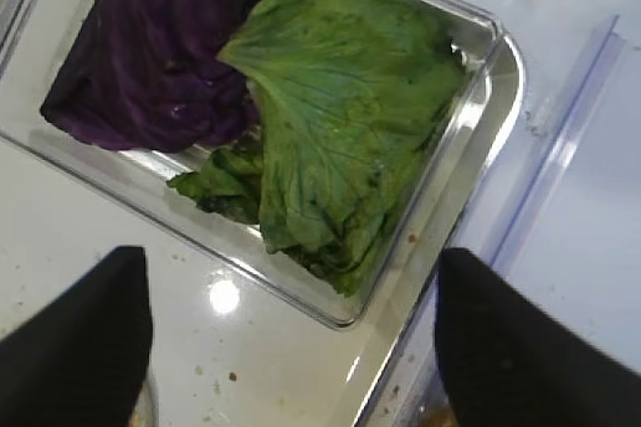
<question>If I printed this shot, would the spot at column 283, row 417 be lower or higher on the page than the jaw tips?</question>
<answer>Lower</answer>
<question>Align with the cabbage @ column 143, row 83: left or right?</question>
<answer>Left</answer>
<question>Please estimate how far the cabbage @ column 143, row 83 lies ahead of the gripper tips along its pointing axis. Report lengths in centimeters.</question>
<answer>Approx. 15.9 cm</answer>
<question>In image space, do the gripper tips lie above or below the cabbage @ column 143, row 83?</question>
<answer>Below</answer>
